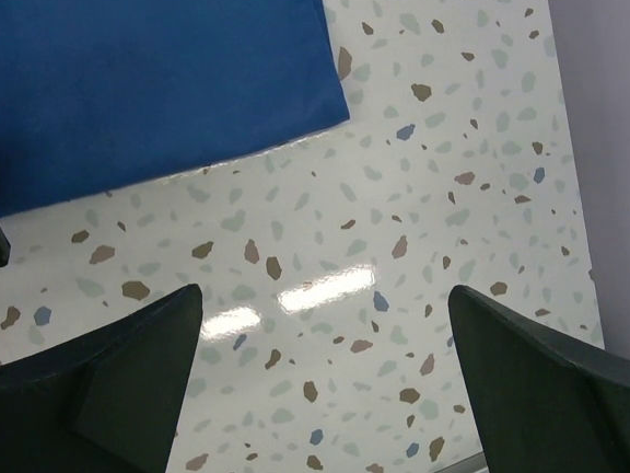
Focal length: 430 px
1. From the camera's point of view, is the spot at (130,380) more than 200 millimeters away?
no
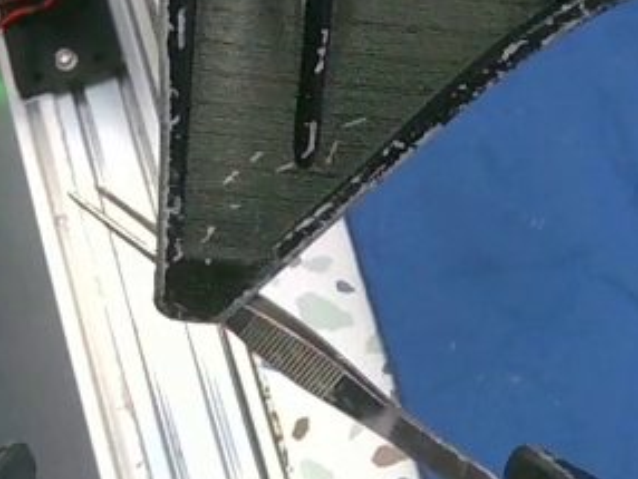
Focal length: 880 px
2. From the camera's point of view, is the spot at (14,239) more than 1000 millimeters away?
no
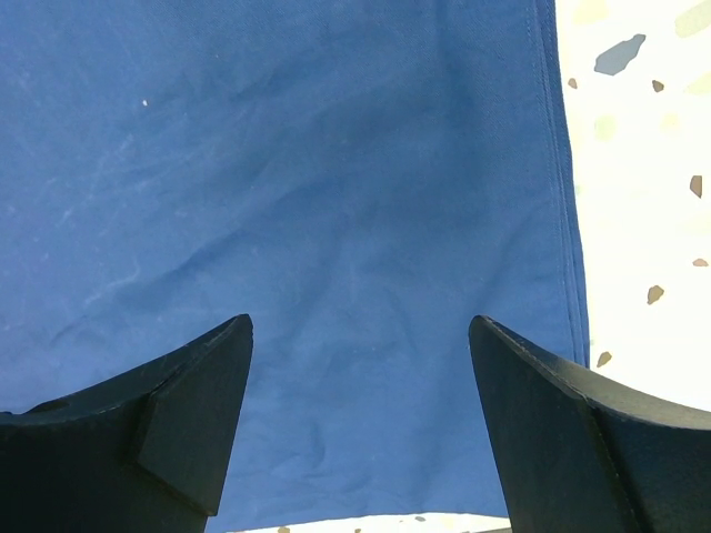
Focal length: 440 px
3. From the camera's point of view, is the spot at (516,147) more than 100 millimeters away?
yes
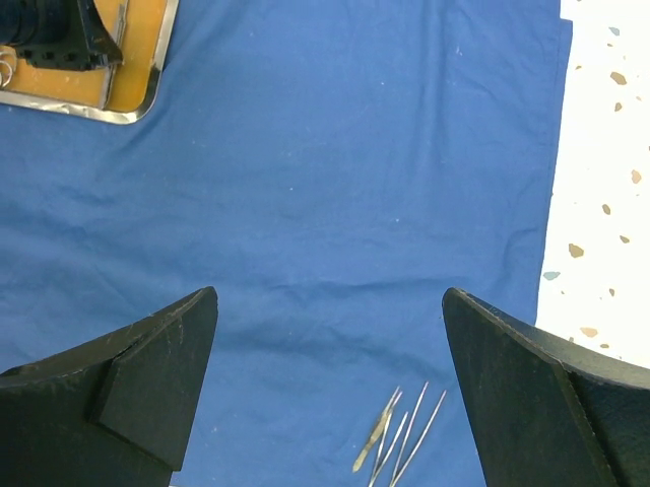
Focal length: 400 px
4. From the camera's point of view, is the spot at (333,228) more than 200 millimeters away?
yes
